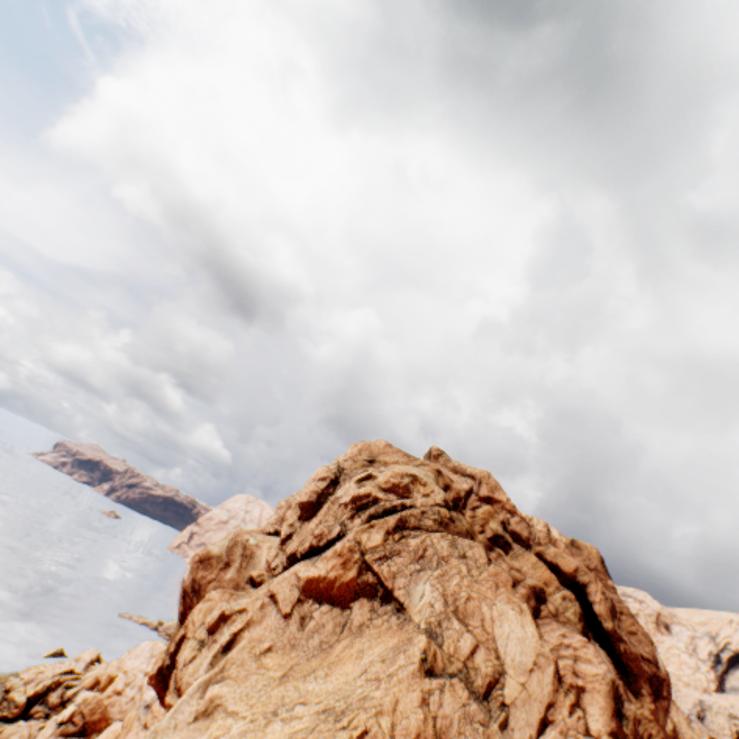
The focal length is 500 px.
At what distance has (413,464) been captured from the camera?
39.8m

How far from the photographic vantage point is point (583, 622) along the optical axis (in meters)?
35.6

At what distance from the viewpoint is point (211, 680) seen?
27382 millimetres

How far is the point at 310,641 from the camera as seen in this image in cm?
2923

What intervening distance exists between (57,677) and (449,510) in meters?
49.3

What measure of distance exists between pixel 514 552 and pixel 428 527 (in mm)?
8164

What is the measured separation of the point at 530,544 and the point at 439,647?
1322 cm

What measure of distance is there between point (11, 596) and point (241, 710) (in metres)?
79.8

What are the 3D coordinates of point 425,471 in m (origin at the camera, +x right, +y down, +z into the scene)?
(4.60, 8.60, 39.04)

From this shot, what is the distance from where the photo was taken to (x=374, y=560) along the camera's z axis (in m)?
31.5

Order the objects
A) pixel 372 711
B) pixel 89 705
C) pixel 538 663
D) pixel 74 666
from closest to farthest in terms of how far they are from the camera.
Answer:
pixel 372 711
pixel 538 663
pixel 89 705
pixel 74 666

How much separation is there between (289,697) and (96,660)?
49.1 m

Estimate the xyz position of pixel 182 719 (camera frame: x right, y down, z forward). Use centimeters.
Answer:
(-913, 1777, 2589)

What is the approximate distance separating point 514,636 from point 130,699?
4692cm

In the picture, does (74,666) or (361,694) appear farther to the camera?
(74,666)

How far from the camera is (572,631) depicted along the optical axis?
33125 mm

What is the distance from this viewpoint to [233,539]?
47.9 meters

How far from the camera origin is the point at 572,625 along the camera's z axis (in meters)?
34.2

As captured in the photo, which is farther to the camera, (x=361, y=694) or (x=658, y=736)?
(x=658, y=736)

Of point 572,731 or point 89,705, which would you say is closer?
point 572,731

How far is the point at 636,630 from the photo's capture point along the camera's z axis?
40.2 m

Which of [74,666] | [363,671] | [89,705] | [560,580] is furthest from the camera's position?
[74,666]

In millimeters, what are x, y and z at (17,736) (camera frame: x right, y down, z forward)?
(-32186, 34742, 49406)
